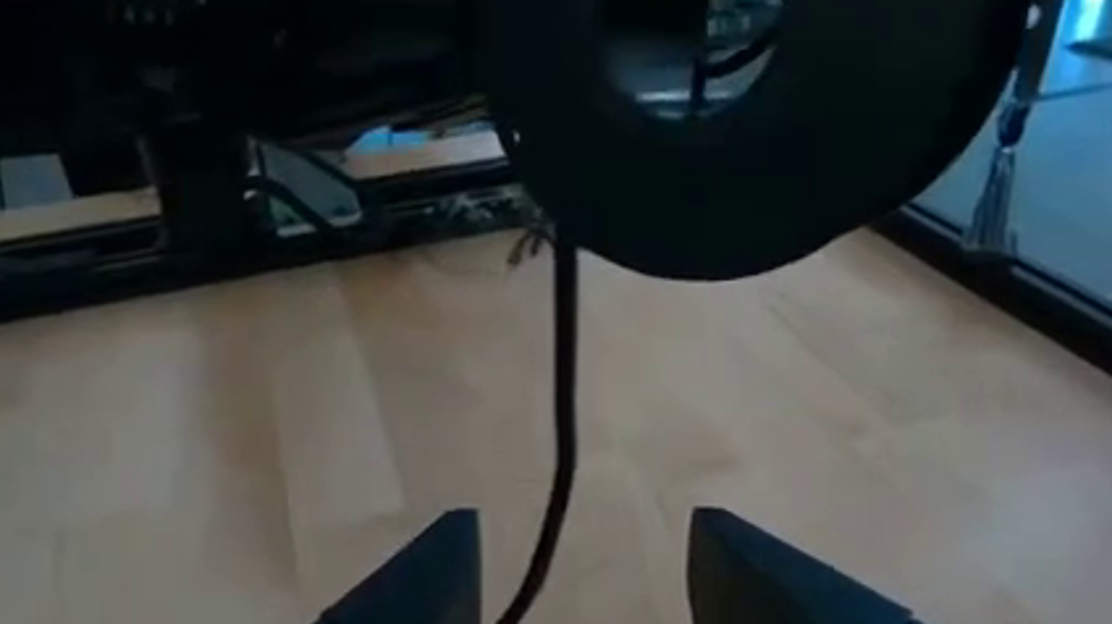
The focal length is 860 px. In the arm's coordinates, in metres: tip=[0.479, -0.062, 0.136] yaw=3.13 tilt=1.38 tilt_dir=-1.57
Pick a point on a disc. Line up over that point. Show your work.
Disc: pixel (704, 197)
Where the gripper would land: below the picture
Error right in the picture ≈ 0.017 m
Error up in the picture ≈ 0.024 m
Picture right, in the arm's axes = (cos(yaw), sin(yaw)) = (cos(3.13), sin(3.13)) = (-1.000, 0.012)
Picture up, in the arm's axes = (-sin(yaw), cos(yaw)) = (-0.012, -1.000)
Move = error right × picture right + error up × picture up = 0.017 × (-1.000, 0.012) + 0.024 × (-0.012, -1.000) = (-0.017, -0.024) m
Goal = tip + move = (0.479, -0.062) + (-0.017, -0.024) = (0.462, -0.086) m
Length of the move = √((-0.017)² + (-0.024)²) = 0.029 m
Already lined up (within 0.02 m)? 0.029 ≥ 0.02, so no
